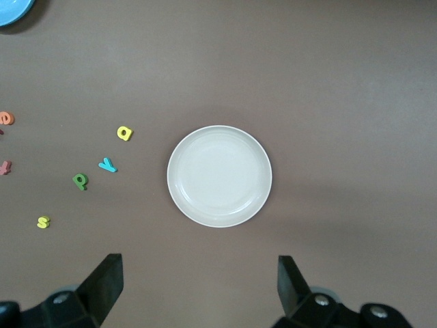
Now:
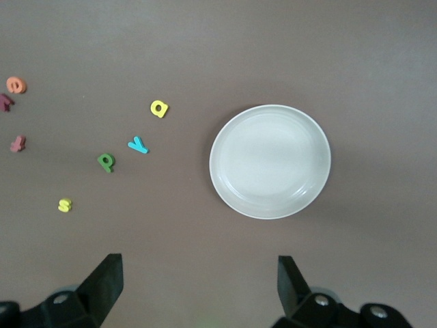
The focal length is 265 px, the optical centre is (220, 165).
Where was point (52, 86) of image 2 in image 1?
[35, 118]
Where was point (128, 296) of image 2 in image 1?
hidden
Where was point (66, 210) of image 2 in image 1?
[44, 226]
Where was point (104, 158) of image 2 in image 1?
[78, 177]
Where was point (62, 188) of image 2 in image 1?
[41, 207]
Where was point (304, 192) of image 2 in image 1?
[254, 201]
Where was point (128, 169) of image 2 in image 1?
[99, 187]
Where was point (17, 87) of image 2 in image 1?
[6, 119]
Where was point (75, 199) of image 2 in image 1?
[53, 216]
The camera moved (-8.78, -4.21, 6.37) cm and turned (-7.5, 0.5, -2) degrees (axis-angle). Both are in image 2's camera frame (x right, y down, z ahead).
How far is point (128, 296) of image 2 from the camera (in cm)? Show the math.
Match in image 1: hidden, so can't triangulate
Depth ~ 56.9 cm
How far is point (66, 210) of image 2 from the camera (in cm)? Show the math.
Match in image 1: (44, 226)
Lens distortion: small
Without the rotation = (44, 226) rotated by (7.5, -0.5, 2) degrees = (43, 185)
Shift in y = 185 - 210 = -25 px
Pixels from centre = 185 - 165 = 20 px
Depth = (focal length * move down - pixels from centre * move ahead) / shift = (265 * (-4.21) - 20 * 6.37) / (-25) = (-1115.65 - 127.4) / (-25) = -1243.05 / (-25) = 49.7 cm
